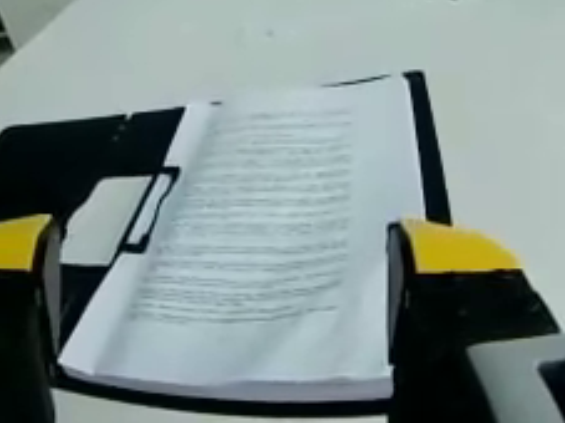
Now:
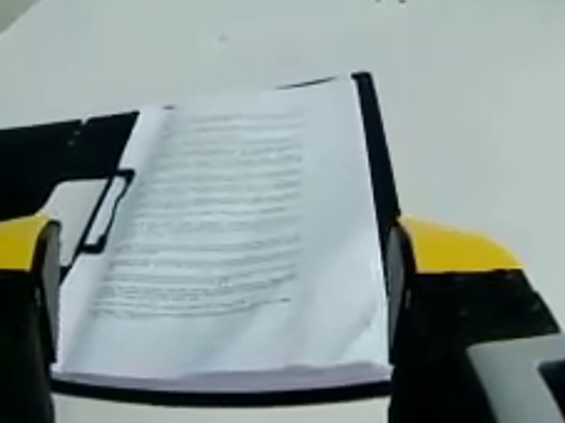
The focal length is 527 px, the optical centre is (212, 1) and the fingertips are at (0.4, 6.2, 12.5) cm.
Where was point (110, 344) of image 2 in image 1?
[148, 348]
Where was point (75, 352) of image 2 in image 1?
[111, 355]
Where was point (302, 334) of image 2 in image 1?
[348, 343]
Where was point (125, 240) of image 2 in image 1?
[167, 240]
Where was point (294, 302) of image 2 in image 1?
[340, 310]
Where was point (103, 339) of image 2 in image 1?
[140, 343]
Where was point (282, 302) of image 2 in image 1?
[328, 309]
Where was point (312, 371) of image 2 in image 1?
[357, 383]
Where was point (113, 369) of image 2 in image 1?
[150, 374]
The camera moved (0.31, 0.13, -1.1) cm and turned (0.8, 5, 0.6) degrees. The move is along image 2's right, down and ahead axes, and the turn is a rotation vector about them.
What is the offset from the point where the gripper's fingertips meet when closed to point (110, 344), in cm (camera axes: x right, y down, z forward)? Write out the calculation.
Match in image 1: (148, 348)
Lens distortion: too large to triangulate
Estimated depth ≈ 26.1 cm
Right of the camera ≈ -6.1 cm
Down from the camera ≈ 20.4 cm
From the fingertips = (right, down, depth) - fingertips = (-6.1, 20.4, 26.1) - (0.4, 6.2, 12.5) = (-6.5, 14.2, 13.6) cm
Between the fingers? no
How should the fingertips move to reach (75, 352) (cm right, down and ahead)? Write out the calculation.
Match in image 1: (111, 355)
Lens distortion: too large to triangulate
Estimated depth ≈ 25.9 cm
Right of the camera ≈ -8.3 cm
Down from the camera ≈ 21.2 cm
From the fingertips = (right, down, depth) - fingertips = (-8.3, 21.2, 25.9) - (0.4, 6.2, 12.5) = (-8.7, 15.0, 13.4) cm
Between the fingers? no
